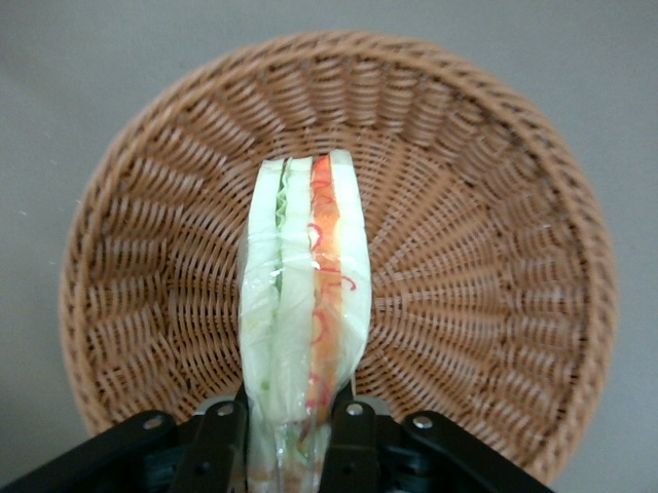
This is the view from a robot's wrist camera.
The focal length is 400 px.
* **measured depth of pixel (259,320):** 0.135 meters.
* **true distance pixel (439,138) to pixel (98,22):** 0.228 meters.
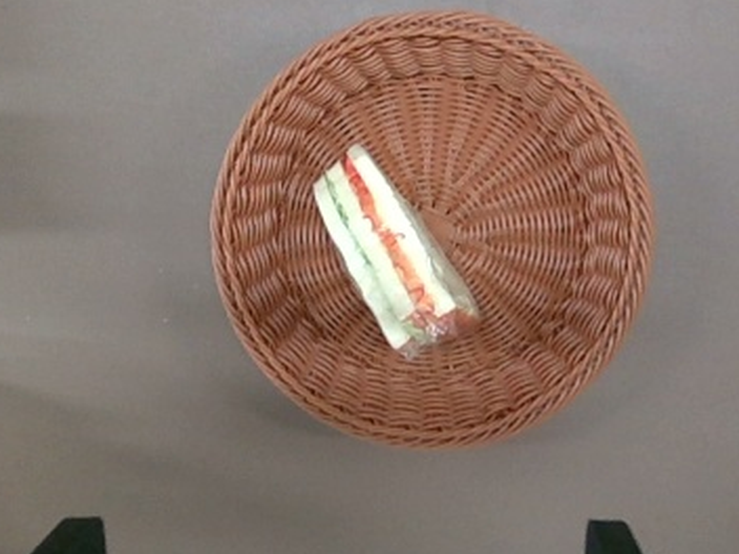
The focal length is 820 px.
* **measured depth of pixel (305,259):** 0.595 meters.
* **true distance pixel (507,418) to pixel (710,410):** 0.168 meters.
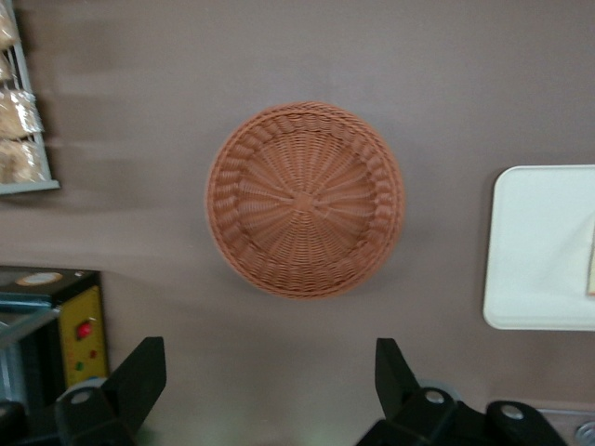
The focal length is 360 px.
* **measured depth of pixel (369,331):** 0.622 meters.
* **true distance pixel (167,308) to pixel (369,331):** 0.361 meters.
